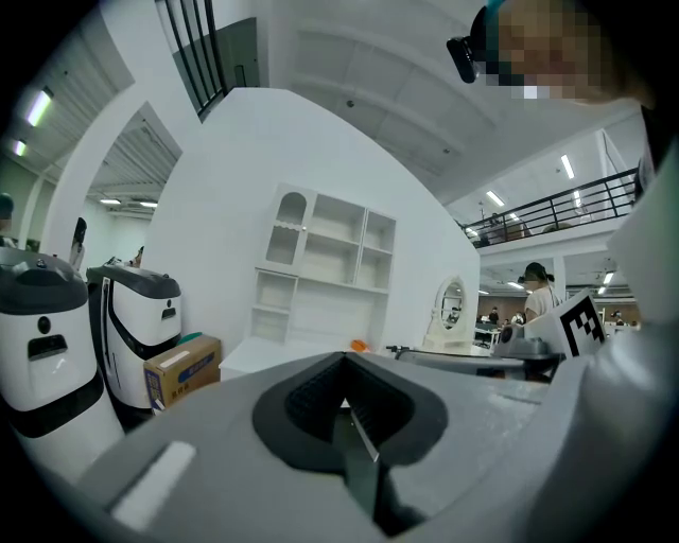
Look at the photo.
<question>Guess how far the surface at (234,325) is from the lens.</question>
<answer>Approx. 1055 millimeters</answer>
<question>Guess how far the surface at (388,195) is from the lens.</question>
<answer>Approx. 1458 millimeters</answer>
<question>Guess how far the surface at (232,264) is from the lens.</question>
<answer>Approx. 1092 millimeters</answer>
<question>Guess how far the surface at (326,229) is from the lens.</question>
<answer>Approx. 1283 millimeters</answer>
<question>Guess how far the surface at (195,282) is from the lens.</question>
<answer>Approx. 1000 millimeters</answer>
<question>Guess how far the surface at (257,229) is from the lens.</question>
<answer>Approx. 1155 millimeters</answer>
